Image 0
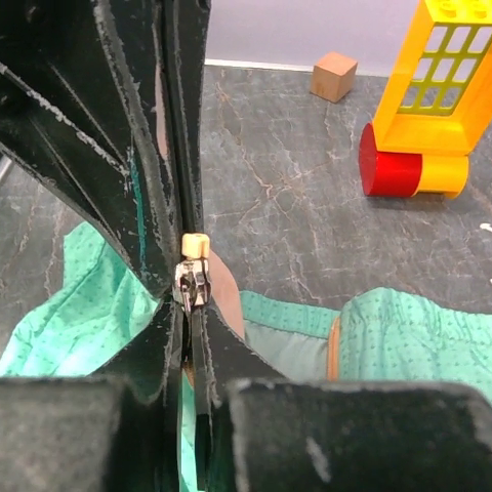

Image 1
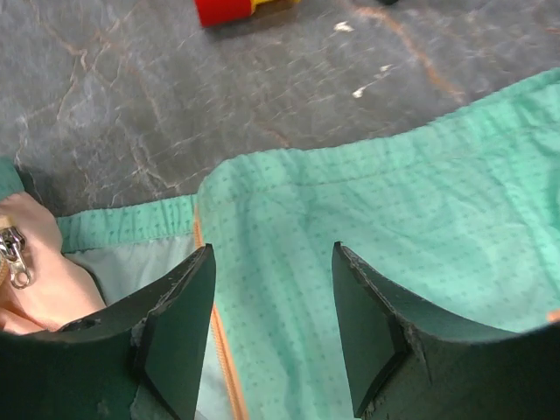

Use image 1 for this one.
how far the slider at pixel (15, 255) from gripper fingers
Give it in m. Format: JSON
{"answer_m": 0.116}

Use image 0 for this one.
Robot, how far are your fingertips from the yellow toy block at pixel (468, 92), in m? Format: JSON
{"answer_m": 0.258}

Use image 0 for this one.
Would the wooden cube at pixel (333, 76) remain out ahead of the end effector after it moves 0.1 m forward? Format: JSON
{"answer": true}

